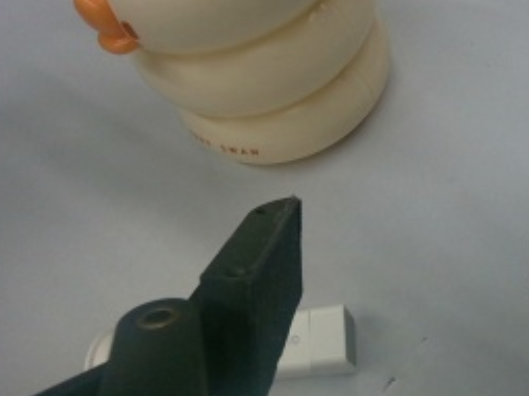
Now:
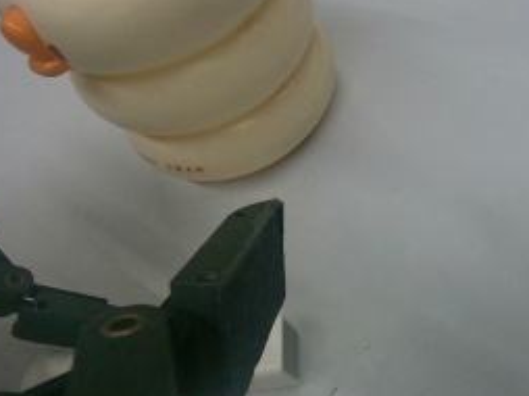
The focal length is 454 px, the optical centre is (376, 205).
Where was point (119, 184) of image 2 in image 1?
[167, 164]
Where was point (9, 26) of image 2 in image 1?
[83, 1]
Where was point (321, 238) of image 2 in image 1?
[375, 227]
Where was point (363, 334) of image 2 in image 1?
[420, 325]
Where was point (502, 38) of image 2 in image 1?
out of view
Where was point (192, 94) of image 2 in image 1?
[257, 77]
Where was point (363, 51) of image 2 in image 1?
[415, 36]
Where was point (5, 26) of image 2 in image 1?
[79, 0]
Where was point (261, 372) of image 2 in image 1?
[321, 360]
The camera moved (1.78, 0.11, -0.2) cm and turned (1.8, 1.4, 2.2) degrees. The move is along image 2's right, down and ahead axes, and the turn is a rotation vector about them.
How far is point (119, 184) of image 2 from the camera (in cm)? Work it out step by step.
In image 1: (167, 164)
Lens distortion: small
With the camera's turn undone = (167, 164) rotated by (-1.8, -1.4, -2.2) degrees = (153, 186)
Shift in x = 153 - 119 = 34 px
Pixels from centre = 153 - 376 = -223 px
Depth = (focal length × move right - pixels from centre × move ahead) / shift = (454 × 1.78 - (-223) × (-0.2)) / 34 = (808.12 - 44.6) / 34 = 763.52 / 34 = 22.5 cm
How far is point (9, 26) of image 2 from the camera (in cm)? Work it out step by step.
In image 1: (83, 1)
Lens distortion: small
With the camera's turn undone = (83, 1) rotated by (-1.8, -1.4, -2.2) degrees = (64, 26)
Shift in x = 64 - 9 = 55 px
Pixels from centre = 64 - 376 = -312 px
Depth = (focal length × move right - pixels from centre × move ahead) / shift = (454 × 1.78 - (-312) × (-0.2)) / 55 = (808.12 - 62.4) / 55 = 745.72 / 55 = 13.6 cm
